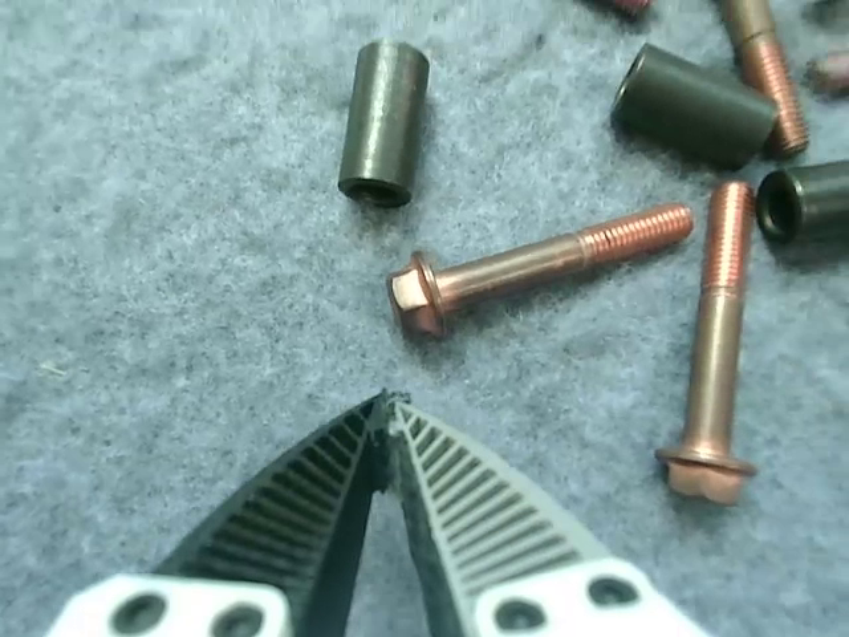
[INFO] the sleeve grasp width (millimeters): 17
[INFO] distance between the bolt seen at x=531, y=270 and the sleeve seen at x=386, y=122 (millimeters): 47
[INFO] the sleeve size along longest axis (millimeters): 37
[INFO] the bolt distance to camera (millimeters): 138
